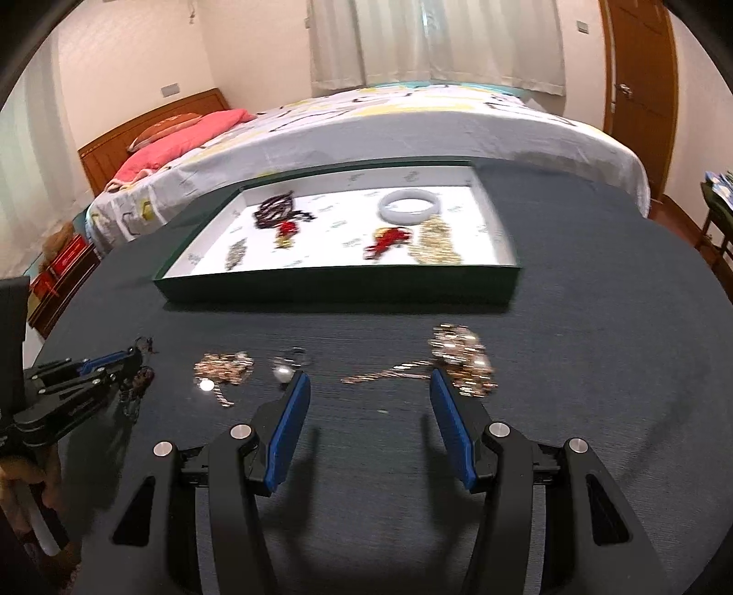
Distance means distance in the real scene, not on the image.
Question: Based on this photo, what's the distance between the spot at pixel (500, 240) and the spot at pixel (284, 535)? Reply in plain English.
Answer: The Euclidean distance from the spot at pixel (500, 240) to the spot at pixel (284, 535) measures 246 mm.

Question: I need to know: is the spot at pixel (500, 240) nearer the camera than the spot at pixel (458, 343) is? Reply YES or NO.
Answer: NO

Question: Does the camera see the spot at pixel (515, 465) at a greater distance than the spot at pixel (489, 165)? Reply YES or NO.
Answer: NO

Question: In terms of distance to the camera, which is greater: the spot at pixel (575, 332) or the spot at pixel (167, 331)? Reply in plain English.
Answer: Between the spot at pixel (575, 332) and the spot at pixel (167, 331), the greater distance from the camera belongs to the spot at pixel (167, 331).

Question: Is the spot at pixel (284, 535) at less than 200 mm from the camera? Reply YES or NO.
Answer: YES

Question: how far the spot at pixel (575, 332) from the spot at pixel (489, 165)
Reply in plain English.
Answer: The spot at pixel (575, 332) and the spot at pixel (489, 165) sit about 351 mm from each other.

Question: Roughly how far is the spot at pixel (167, 331) from the spot at pixel (515, 465) in the actual scene? Reply in plain English.
Answer: The actual distance between the spot at pixel (167, 331) and the spot at pixel (515, 465) is close to 282 mm.

